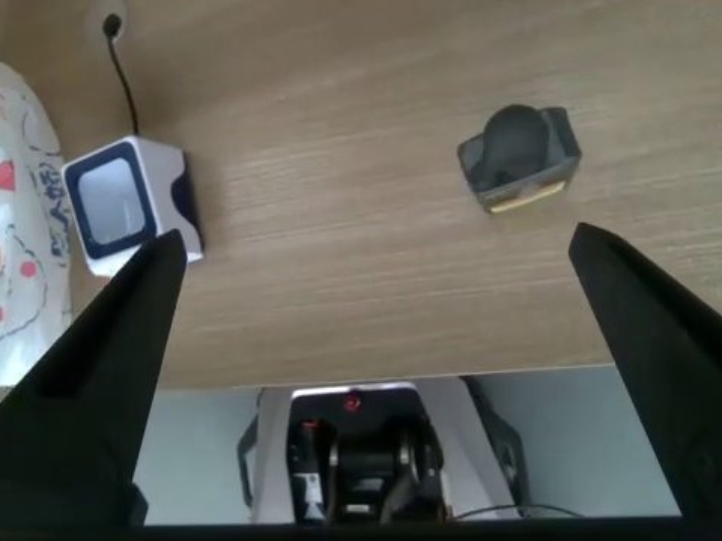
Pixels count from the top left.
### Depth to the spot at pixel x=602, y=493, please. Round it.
The camera is 41 inches from the spot at pixel x=602, y=493.

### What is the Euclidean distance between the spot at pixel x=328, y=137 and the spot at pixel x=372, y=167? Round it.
Looks like 2 inches.

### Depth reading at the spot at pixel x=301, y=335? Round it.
Roughly 17 inches from the viewpoint.

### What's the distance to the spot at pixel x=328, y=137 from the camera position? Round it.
Close to 17 inches.

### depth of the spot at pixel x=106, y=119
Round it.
The depth is 20 inches.

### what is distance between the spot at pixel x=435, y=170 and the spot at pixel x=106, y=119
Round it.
approx 14 inches

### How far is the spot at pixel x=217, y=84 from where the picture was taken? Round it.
The depth is 18 inches.

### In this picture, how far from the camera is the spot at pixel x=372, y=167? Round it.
16 inches.

